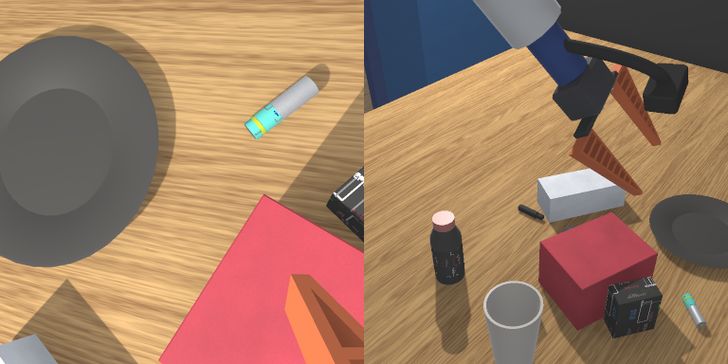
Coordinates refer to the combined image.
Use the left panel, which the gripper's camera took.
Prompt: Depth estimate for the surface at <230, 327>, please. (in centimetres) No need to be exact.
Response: 23

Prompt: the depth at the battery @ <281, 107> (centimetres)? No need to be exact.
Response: 30

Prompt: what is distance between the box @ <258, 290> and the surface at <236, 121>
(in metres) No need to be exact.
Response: 0.14

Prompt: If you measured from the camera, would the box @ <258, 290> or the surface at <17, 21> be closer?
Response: box @ <258, 290>

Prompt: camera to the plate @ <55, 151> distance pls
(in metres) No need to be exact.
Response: 0.35

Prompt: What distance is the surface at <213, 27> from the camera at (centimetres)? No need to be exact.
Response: 34

